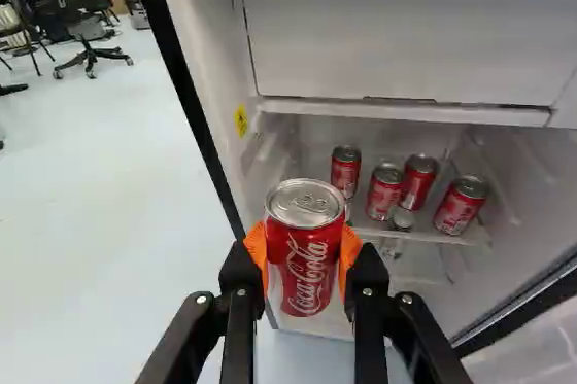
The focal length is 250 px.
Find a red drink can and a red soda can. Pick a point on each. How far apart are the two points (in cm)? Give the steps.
Red drink can: at (384, 190), depth ~ 42.1 cm
Red soda can: at (467, 194), depth ~ 39.3 cm
Offset in the image plane ~ 12.3 cm
Depth offset = 42.1 - 39.3 = 2.8 cm
Distance = sqrt(offset in the image plane**2 + depth offset**2) = sqrt(12.3**2 + 2.8**2) = 12.6 cm
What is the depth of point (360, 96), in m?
0.28
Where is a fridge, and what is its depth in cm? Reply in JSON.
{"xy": [485, 70], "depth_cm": 24.3}
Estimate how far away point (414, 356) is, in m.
0.11
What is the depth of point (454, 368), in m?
0.09
